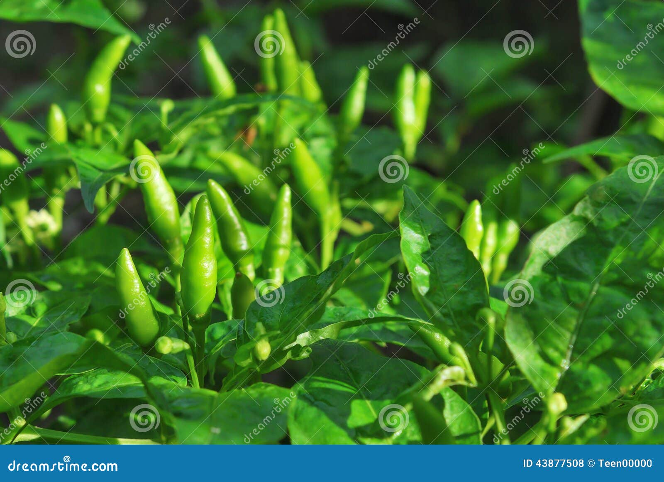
1. In this image, which is closer: the unripe chili pod at pixel column 200, row 265 or the spot at column 148, row 127?
The unripe chili pod at pixel column 200, row 265.
2. Camera distance of the green leaf at pixel column 443, row 272?
10.2 inches.
3. How far is the spot at column 362, row 401 from where the picture was taken?
9.9 inches.
4. Looking at this photo, would you say the spot at column 246, row 190 is nearer to the camera than the spot at column 627, row 228? Reply YES or NO.
NO.
